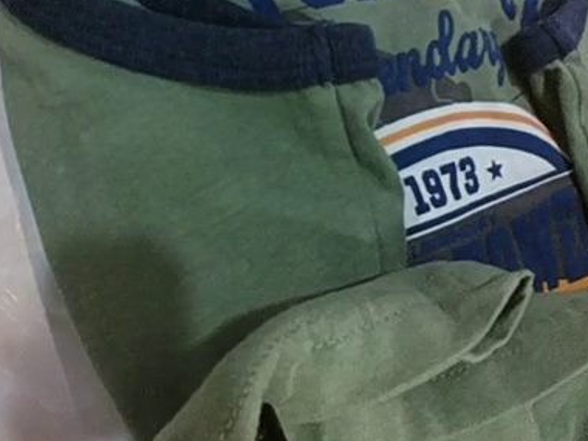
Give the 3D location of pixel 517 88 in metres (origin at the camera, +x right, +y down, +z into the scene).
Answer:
(0.088, -0.049, 0.188)

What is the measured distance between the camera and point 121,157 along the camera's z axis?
128mm

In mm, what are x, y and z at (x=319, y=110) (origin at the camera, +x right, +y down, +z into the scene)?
(7, -29, 137)

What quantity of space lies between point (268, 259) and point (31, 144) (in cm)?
7.0

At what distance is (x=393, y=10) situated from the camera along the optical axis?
0.177 metres

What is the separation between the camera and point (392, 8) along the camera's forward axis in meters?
0.177

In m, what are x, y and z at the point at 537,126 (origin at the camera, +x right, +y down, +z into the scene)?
(0.097, -0.034, 0.190)

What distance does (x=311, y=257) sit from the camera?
0.140 m

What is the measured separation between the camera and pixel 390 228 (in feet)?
0.494

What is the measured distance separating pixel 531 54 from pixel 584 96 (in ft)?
0.089

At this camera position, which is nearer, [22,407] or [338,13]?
[22,407]

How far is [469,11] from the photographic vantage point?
182mm

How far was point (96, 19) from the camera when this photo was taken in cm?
12.2

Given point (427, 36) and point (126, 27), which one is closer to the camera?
point (126, 27)

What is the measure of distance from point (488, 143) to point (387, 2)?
63 millimetres

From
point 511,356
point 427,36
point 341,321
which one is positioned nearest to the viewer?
point 341,321

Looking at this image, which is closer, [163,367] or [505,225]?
[163,367]

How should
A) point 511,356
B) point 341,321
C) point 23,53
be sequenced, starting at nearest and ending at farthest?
point 341,321 → point 23,53 → point 511,356

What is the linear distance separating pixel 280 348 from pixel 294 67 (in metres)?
0.075

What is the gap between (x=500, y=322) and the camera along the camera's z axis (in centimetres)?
14.2

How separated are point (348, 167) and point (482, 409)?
0.084 m

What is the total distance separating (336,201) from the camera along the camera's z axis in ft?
0.470

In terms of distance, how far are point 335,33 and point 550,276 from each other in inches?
5.13
